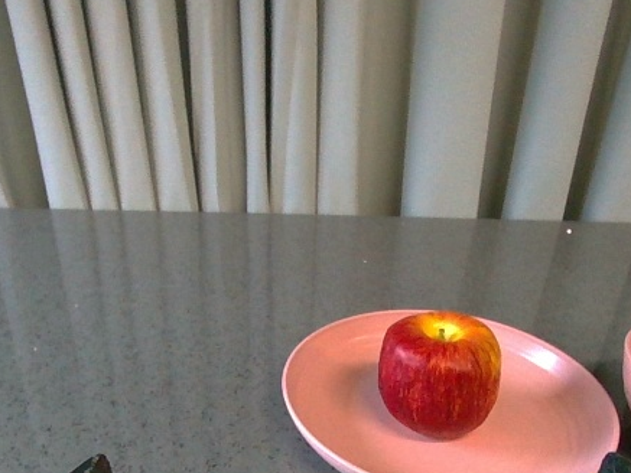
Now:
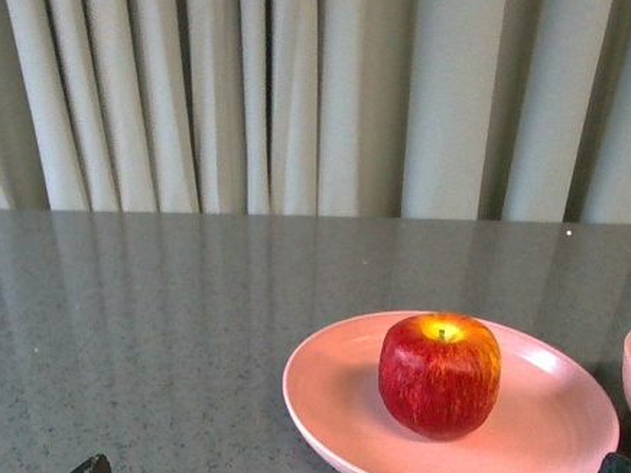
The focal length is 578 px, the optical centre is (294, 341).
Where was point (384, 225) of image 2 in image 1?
[384, 224]
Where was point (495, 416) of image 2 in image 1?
[495, 415]
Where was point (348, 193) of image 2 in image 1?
[348, 192]
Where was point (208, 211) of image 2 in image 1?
[207, 209]
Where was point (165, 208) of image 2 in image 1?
[164, 206]
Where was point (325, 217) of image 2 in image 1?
[325, 215]
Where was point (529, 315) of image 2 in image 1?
[529, 313]
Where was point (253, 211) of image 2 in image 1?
[252, 209]
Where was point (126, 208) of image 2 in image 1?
[125, 207]
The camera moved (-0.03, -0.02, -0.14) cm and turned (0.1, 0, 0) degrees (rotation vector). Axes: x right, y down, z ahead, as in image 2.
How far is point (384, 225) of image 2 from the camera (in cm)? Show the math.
Same point in image 1: (384, 224)
Lens distortion: small
Corrected for the turn = (384, 224) rotated by (-0.1, 0, 0) degrees = (384, 225)
Disparity in x = 384 - 384 = 0 px, too small to triangulate
Depth ~ 70.9 cm
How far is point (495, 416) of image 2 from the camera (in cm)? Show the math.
Same point in image 1: (495, 415)
Lens distortion: small
Corrected for the turn = (495, 415) rotated by (-0.1, 0, 0) degrees = (495, 416)
Disparity in x = 495 - 495 = 0 px, too small to triangulate
Depth ~ 36.0 cm
